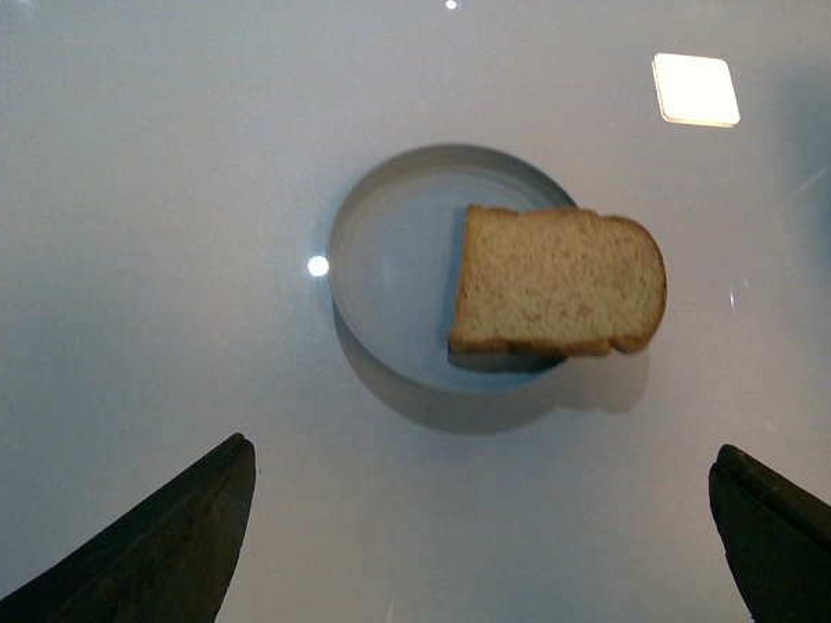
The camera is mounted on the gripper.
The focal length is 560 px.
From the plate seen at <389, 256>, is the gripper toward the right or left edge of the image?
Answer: Right
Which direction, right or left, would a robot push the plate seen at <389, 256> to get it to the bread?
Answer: Right
